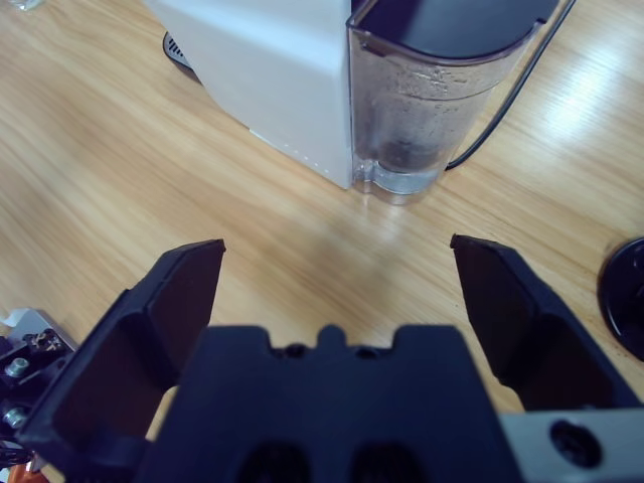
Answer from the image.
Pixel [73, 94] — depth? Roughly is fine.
34 cm from the camera.
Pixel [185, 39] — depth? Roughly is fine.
22 cm from the camera.
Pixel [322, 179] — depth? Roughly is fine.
29 cm from the camera.
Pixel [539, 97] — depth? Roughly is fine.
29 cm from the camera.
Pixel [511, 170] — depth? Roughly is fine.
28 cm from the camera.
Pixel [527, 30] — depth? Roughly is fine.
12 cm from the camera.
